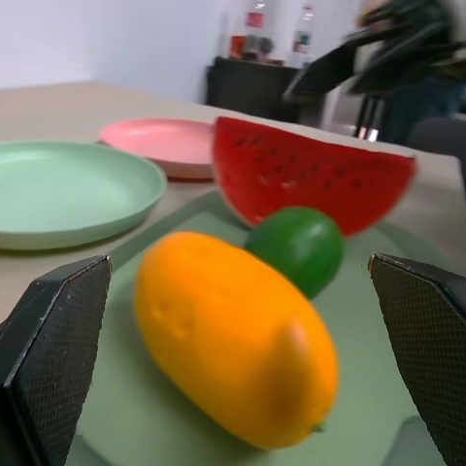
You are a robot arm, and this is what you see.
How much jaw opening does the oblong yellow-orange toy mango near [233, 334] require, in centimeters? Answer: My estimate is 5.5 centimeters.
